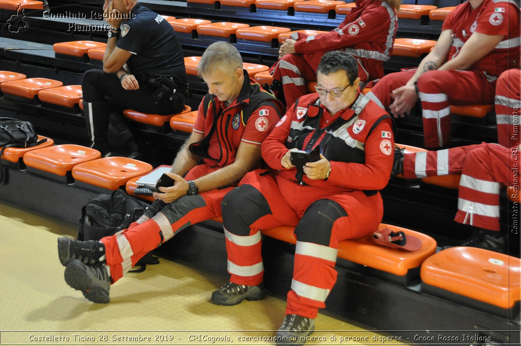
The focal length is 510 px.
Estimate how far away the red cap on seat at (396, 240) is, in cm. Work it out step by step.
Opposite edges: (373, 233), (421, 246)
Real span: about 20.0 cm
Span in the image = sqrt((421 - 373)^2 + (246 - 233)^2) = 50 px
Depth = focal length * real span / span in the image = 510 * 20.0 / 50 = 204.0 cm
